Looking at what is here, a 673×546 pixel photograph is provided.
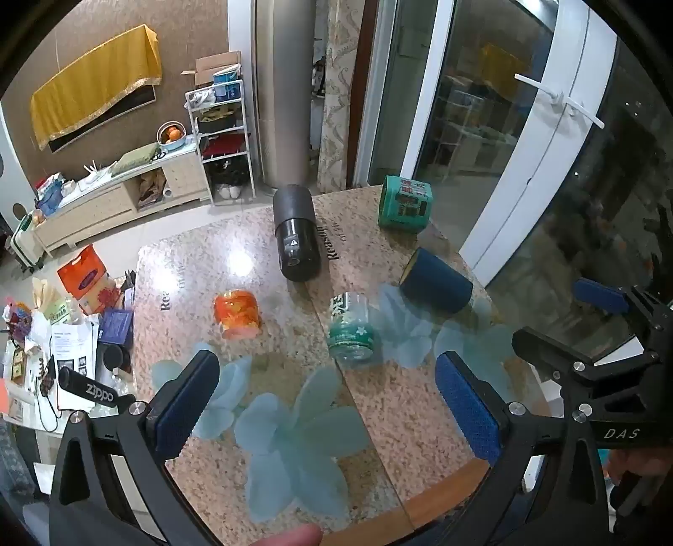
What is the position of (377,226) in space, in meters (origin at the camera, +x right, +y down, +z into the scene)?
(0.095, -0.109, 0.521)

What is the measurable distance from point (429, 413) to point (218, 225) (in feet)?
1.702

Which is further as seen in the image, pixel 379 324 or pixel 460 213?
pixel 460 213

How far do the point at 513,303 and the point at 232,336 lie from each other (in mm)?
1482

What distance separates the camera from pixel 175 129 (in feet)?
4.066

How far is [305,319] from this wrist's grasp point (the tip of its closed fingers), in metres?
0.270

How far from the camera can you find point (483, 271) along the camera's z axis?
817 millimetres

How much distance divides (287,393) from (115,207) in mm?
1932

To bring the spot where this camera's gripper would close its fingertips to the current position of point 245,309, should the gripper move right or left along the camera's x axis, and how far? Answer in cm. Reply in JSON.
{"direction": "left", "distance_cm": 11.7}

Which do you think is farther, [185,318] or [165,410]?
[185,318]

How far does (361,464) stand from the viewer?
27.8cm

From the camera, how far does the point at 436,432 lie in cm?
30.3

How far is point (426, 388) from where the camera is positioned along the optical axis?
0.342 m

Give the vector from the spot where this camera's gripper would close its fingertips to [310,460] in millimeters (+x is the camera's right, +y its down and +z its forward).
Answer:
(-28, 204, 148)

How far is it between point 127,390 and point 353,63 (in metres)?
1.707

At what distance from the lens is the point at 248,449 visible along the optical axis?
0.279 m

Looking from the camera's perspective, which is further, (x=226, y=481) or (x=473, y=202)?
(x=473, y=202)

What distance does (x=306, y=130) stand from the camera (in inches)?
57.95

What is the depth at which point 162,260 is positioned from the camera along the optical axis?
44.0cm

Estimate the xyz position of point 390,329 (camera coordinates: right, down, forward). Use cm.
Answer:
(9.2, 8.0, 39.5)

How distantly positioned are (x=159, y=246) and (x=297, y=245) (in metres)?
0.322

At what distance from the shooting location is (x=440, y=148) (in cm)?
172.3

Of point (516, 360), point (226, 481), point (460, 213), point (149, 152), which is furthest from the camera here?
point (460, 213)

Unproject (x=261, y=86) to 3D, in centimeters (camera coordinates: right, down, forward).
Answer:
(-40.3, -111.0, 114.2)

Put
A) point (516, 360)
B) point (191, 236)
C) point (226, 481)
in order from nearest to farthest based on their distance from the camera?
point (226, 481) < point (516, 360) < point (191, 236)

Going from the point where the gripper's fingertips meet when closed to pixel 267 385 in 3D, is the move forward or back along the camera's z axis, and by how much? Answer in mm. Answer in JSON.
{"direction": "forward", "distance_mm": 203}

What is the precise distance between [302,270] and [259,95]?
54.92 inches
